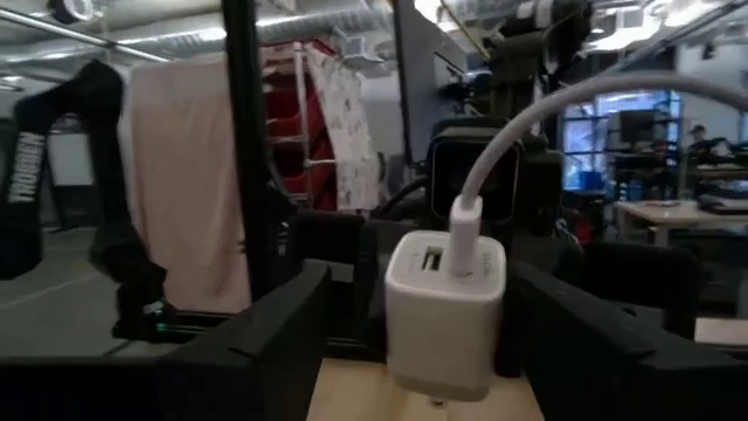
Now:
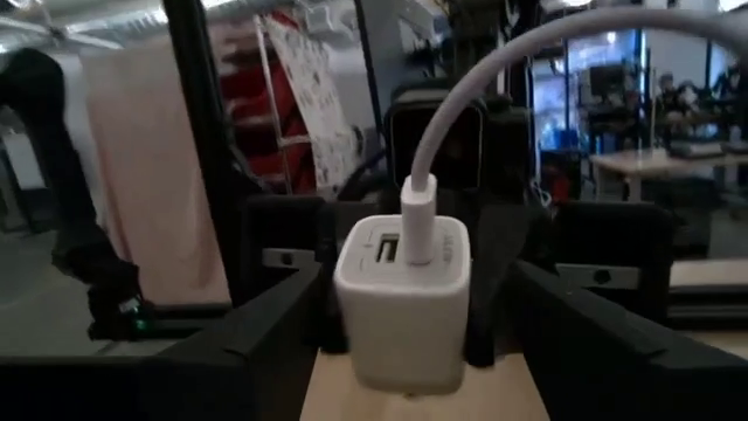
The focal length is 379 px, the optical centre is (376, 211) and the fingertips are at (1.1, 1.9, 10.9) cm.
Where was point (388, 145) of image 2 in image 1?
[428, 173]
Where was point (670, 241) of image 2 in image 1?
[696, 293]
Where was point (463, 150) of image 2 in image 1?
[498, 185]
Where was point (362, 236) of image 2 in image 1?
[410, 246]
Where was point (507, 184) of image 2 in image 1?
[537, 221]
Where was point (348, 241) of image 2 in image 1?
[397, 249]
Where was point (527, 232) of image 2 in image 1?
[557, 262]
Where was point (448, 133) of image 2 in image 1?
[495, 164]
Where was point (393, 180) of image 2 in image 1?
[431, 206]
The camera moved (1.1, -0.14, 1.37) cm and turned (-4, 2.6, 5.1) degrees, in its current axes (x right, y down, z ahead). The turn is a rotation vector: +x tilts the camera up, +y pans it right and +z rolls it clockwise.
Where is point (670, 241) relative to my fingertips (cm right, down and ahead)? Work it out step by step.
In image 1: (696, 293)
Lens distortion: small
Corrected for the turn = (696, 293) rotated by (4, -2.6, -5.1) degrees = (669, 237)
Shift in y = 237 − 241 = -4 px, too small to triangulate
Depth by eye ≈ 14.9 cm
Right of the camera = (x − centre x) × depth ÷ focal length = (670 − 376) × 14.9 ÷ 379 = 11.6 cm
Down from the camera = (y − centre y) × depth ÷ focal length = (241 − 211) × 14.9 ÷ 379 = 1.2 cm
Offset = (right, down, depth) − fingertips = (11.6, 1.2, 14.9) − (1.1, 1.9, 10.9) = (10.5, -0.7, 4.0) cm
Between the fingers? no
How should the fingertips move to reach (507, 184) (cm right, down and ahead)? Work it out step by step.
In image 1: (537, 221)
Lens distortion: small
Corrected for the turn = (537, 221) rotated by (4, -2.6, -5.1) degrees = (516, 181)
Shift in x = 516 − 507 = 9 px, too small to triangulate
Depth by eye ≈ 17.9 cm
Right of the camera = (x − centre x) × depth ÷ focal length = (507 − 376) × 17.9 ÷ 379 = 6.2 cm
Down from the camera = (y − centre y) × depth ÷ focal length = (184 − 211) × 17.9 ÷ 379 = -1.3 cm
Offset = (right, down, depth) − fingertips = (6.2, -1.3, 17.9) − (1.1, 1.9, 10.9) = (5.1, -3.2, 7.0) cm
Between the fingers? no
